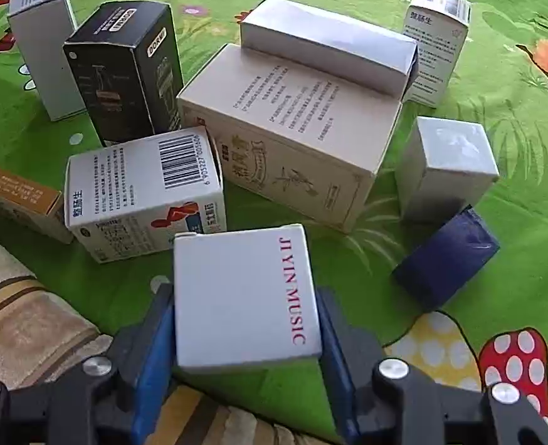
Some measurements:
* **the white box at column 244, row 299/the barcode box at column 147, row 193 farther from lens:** The barcode box.
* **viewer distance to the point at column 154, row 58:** 6.0 in.
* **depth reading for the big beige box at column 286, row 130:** 6.2 in.
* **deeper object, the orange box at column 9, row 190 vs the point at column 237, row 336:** The orange box at column 9, row 190.
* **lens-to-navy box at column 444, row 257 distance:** 6.3 in.
